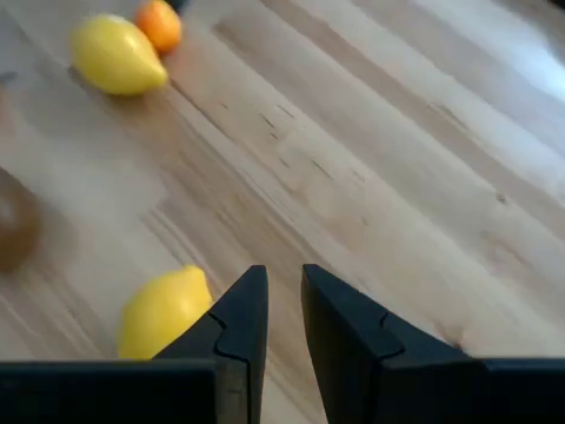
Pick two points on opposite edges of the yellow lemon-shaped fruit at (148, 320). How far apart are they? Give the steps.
True size ~ 5.0 cm
Endpoints: (118, 345), (204, 277)
Size in the image = sqrt((204 - 118)**2 + (345 - 277)**2) = 110 px
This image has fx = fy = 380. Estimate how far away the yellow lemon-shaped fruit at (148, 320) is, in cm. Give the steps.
Depth = focal length * true size / size in the image = 380 * 5.0 / 110 = 17.3 cm
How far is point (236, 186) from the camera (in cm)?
22.5
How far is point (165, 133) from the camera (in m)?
0.237
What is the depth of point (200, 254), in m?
0.213
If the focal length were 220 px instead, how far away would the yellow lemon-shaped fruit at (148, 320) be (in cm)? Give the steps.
Depth = focal length * true size / size in the image = 220 * 5.0 / 110 = 10.0 cm
